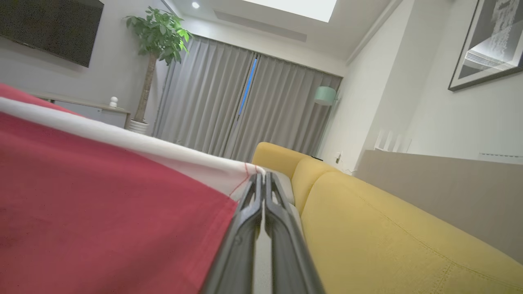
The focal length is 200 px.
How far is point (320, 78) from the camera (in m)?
3.31
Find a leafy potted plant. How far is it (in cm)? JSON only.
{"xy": [157, 32], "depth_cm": 257.3}
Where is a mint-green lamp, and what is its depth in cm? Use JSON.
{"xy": [325, 95], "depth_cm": 278.1}
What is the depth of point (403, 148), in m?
1.44
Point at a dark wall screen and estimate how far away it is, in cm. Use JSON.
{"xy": [48, 28], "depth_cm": 165.4}
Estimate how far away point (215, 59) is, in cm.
344.3
